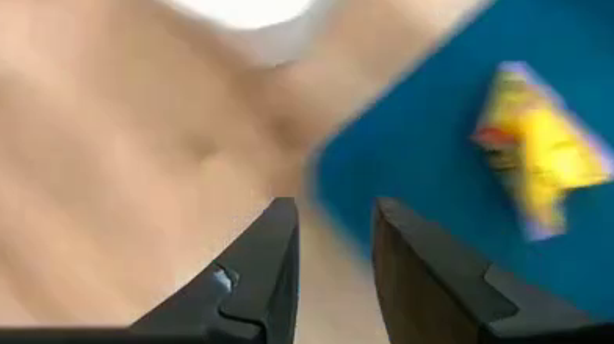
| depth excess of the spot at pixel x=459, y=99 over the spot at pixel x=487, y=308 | 215 mm |
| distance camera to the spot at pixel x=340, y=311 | 271 mm |
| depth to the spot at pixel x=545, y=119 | 253 mm |
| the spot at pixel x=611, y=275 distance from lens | 269 mm |
